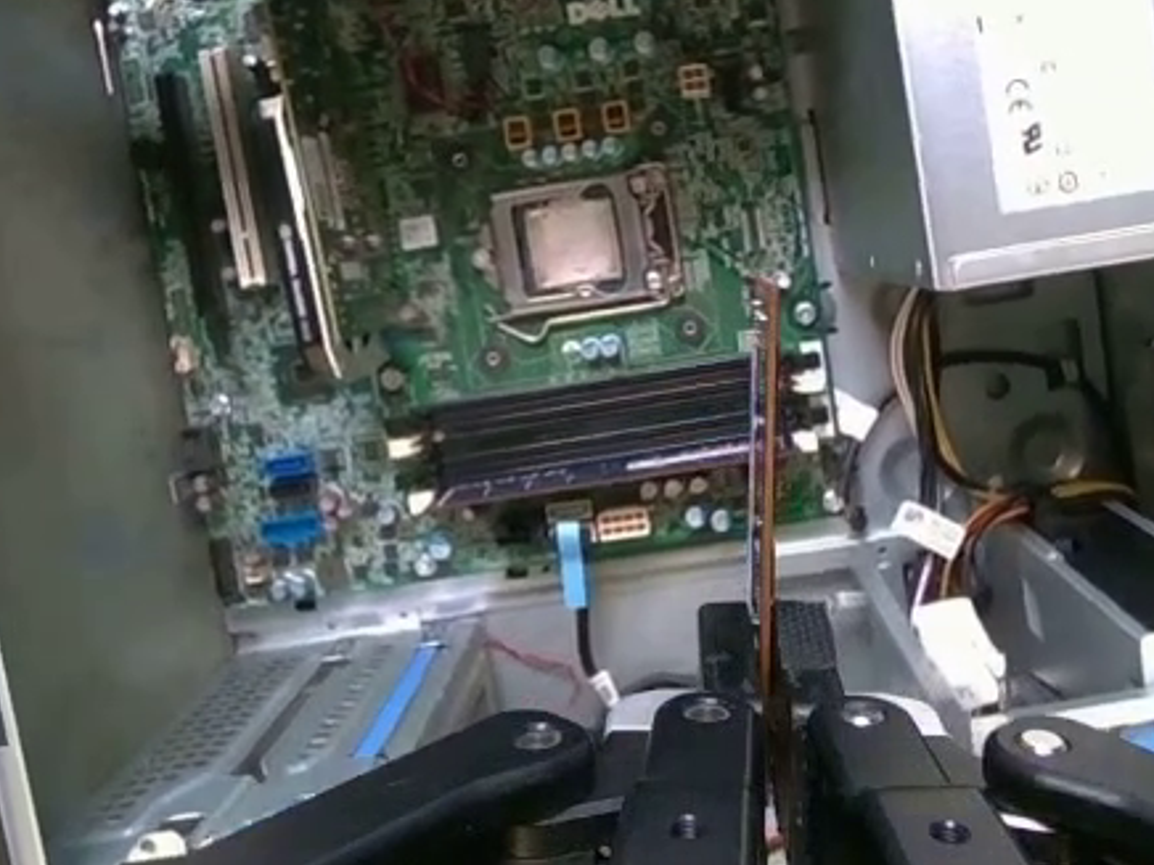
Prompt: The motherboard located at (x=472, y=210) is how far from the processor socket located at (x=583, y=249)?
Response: I get 4.5 cm.

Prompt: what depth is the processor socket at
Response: Depth: 38.7 cm.

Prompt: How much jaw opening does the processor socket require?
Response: About 6.7 cm across.

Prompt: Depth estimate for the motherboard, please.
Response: About 39.1 cm from the camera.

